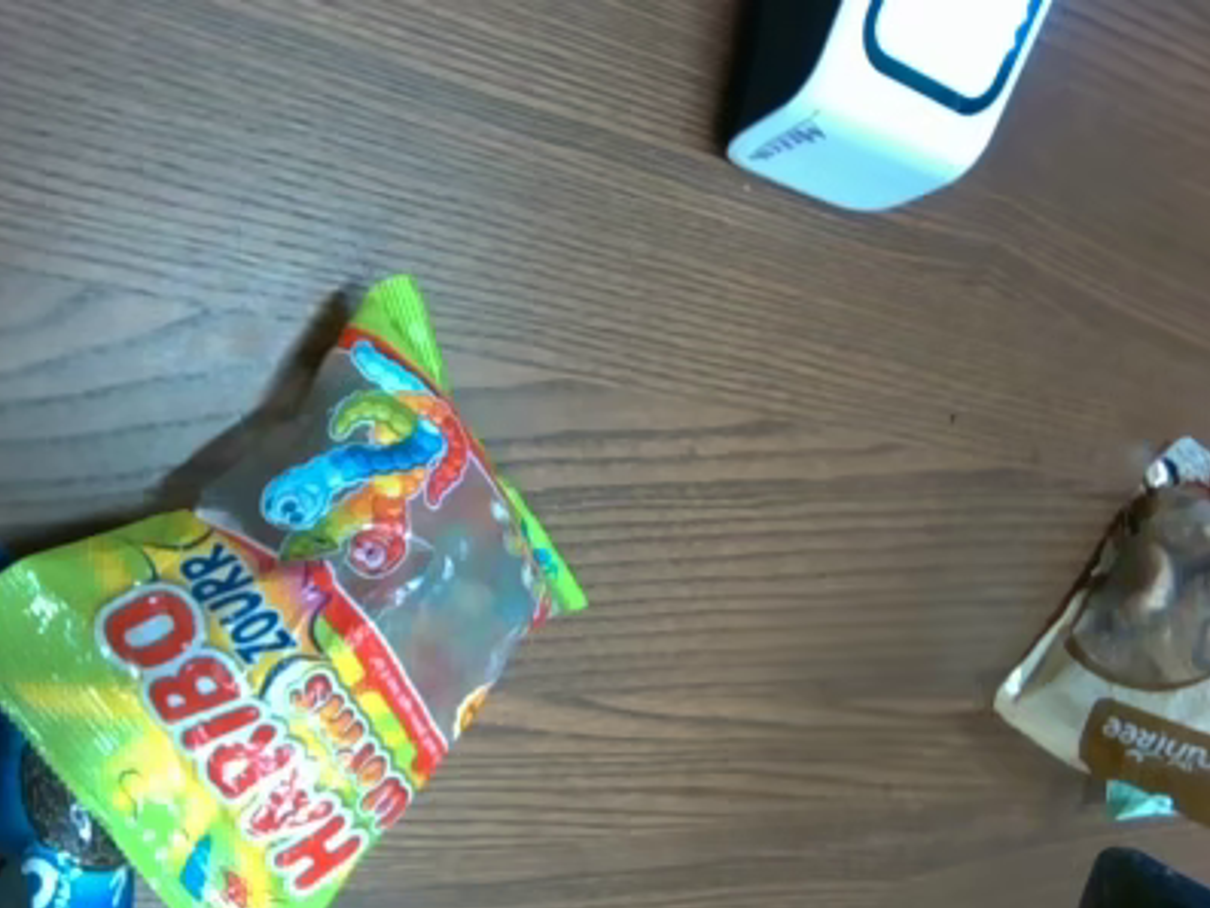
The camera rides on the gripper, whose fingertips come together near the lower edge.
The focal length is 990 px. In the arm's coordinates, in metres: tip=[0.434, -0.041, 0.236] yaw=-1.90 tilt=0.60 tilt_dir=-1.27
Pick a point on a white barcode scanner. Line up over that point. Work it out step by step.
White barcode scanner: at (876, 77)
Spot straight below the gripper: (193, 614)
Error right in the picture: about 0.231 m
Error up in the picture: about 0.170 m
Picture right, in the arm's axes = (cos(yaw), sin(yaw)) = (cos(-1.90), sin(-1.90)) = (-0.323, -0.946)
Picture up, in the arm's axes = (-sin(yaw), cos(yaw)) = (0.946, -0.323)
Move = error right * picture right + error up * picture up = 0.231 * (-0.323, -0.946) + 0.170 * (0.946, -0.323) = (0.086, -0.273) m
Target = tip + move = (0.434, -0.041) + (0.086, -0.273) = (0.520, -0.314) m
Length of the move = sqrt(0.086^2 + (-0.273)^2) = 0.286 m
Lined up before the move (within 0.02 m)? 0.286 >= 0.02, so no
